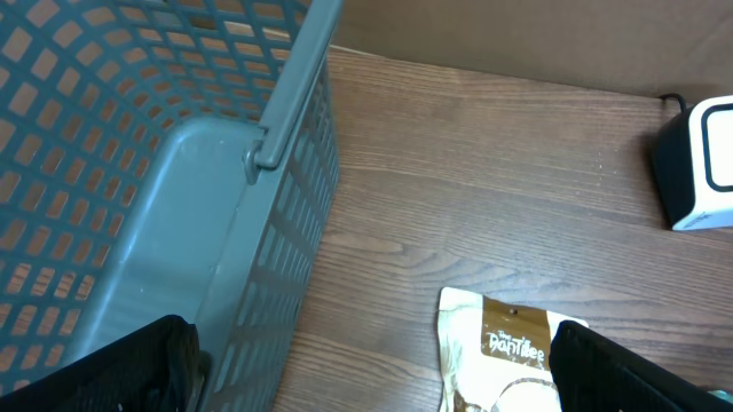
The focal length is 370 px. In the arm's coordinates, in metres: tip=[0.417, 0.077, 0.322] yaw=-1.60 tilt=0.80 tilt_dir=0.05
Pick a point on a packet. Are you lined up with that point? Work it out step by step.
Packet: at (495, 333)
Where the gripper would land if lowered vertically: (388, 338)
Gap right in the picture ≈ 0.107 m
Gap up in the picture ≈ 0.006 m
Picture right, in the arm's axes = (cos(yaw), sin(yaw)) = (cos(-1.60), sin(-1.60)) = (-0.029, -1.000)
Picture up, in the arm's axes = (-sin(yaw), cos(yaw)) = (1.000, -0.029)
Move = gap right × picture right + gap up × picture up = 0.107 × (-0.029, -1.000) + 0.006 × (1.000, -0.029) = (0.003, -0.107) m
New position = tip + move = (0.417, 0.077) + (0.003, -0.107) = (0.420, -0.030) m
Length of the move = √(0.003² + (-0.107)²) = 0.107 m
Lined up (within 0.02 m)? 0.107 ≥ 0.02, so no
